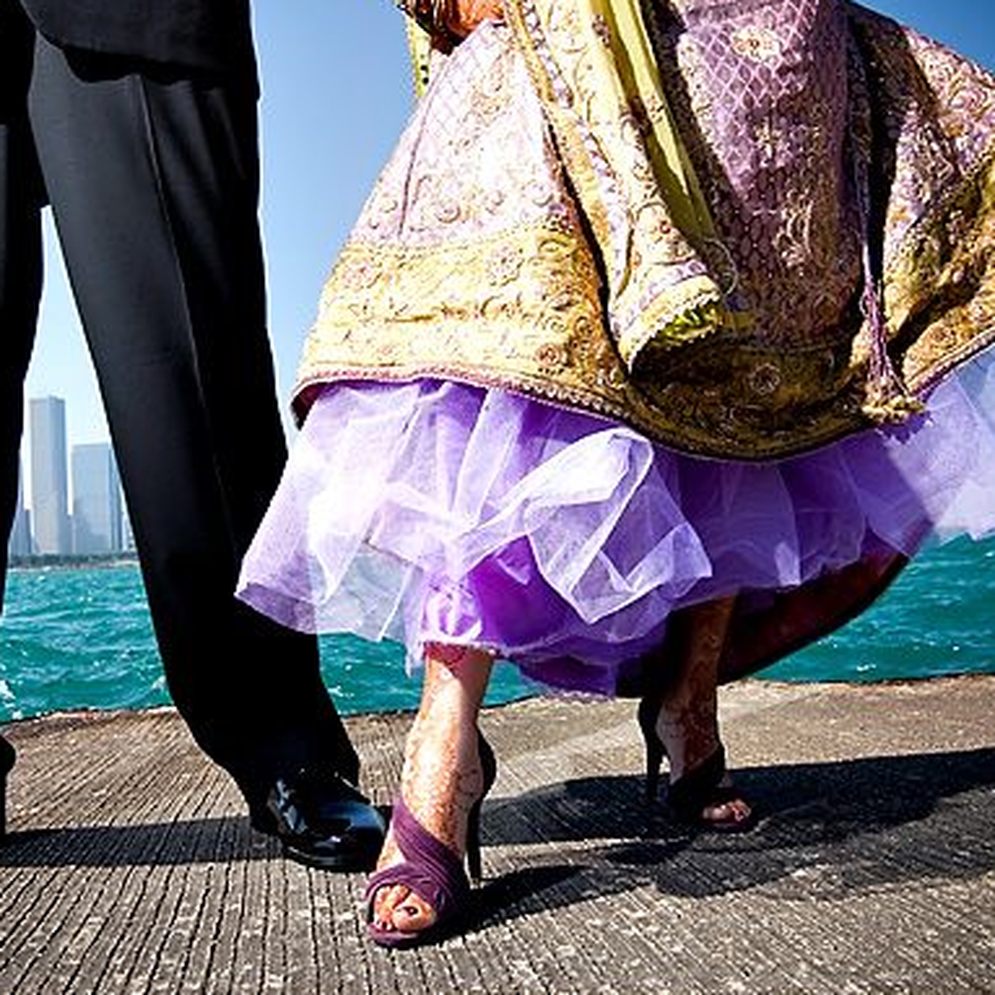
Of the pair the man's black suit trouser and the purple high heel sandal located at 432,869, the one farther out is the man's black suit trouser.
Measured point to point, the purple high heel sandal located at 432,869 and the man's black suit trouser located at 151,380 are 59.4 cm apart.
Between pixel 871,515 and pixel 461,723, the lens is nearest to pixel 461,723.
